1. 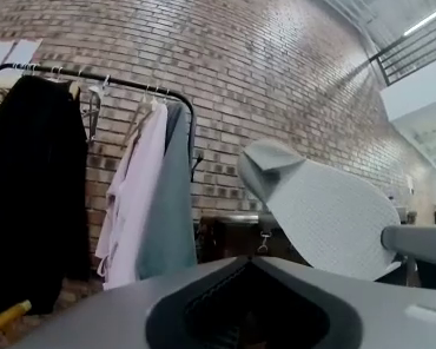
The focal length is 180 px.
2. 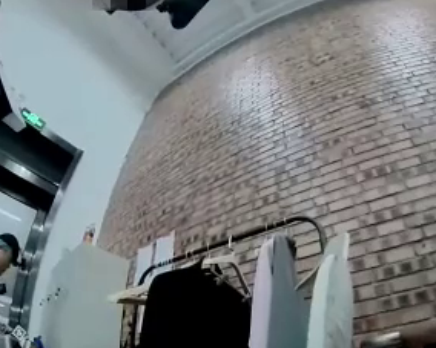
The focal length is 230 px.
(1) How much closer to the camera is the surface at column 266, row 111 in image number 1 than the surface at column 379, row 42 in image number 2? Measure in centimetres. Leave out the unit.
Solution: 54.1
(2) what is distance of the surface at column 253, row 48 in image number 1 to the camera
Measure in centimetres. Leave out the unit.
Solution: 122.0
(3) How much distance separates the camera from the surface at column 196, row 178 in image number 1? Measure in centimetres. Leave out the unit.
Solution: 87.8
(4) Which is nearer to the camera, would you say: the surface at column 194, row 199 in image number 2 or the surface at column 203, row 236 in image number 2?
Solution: surface at column 203, row 236 in image number 2
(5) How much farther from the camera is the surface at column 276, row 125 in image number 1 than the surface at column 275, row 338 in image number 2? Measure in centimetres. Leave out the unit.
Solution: 74.9
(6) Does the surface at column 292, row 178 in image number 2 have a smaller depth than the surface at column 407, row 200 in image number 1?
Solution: yes
